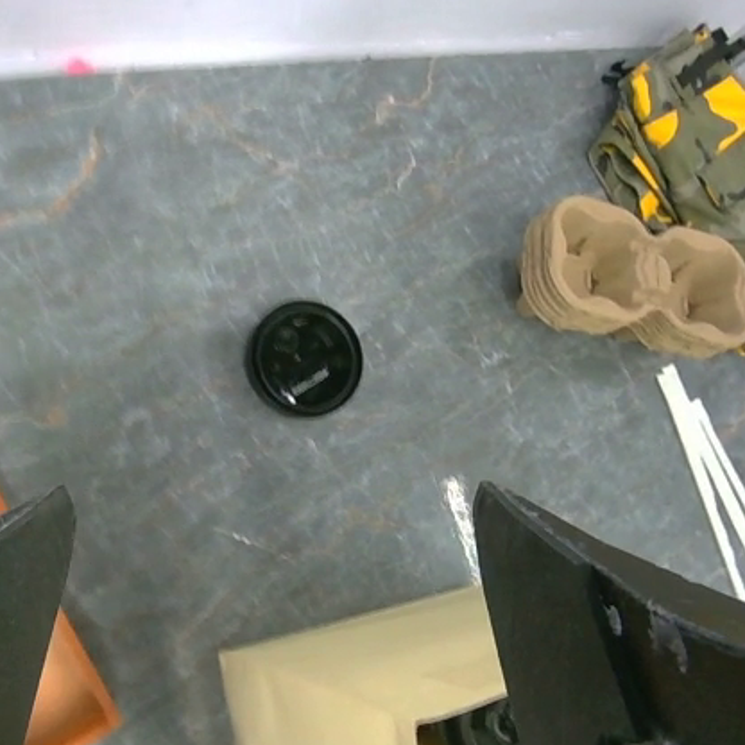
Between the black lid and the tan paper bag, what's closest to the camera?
tan paper bag

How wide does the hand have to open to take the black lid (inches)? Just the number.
3.4

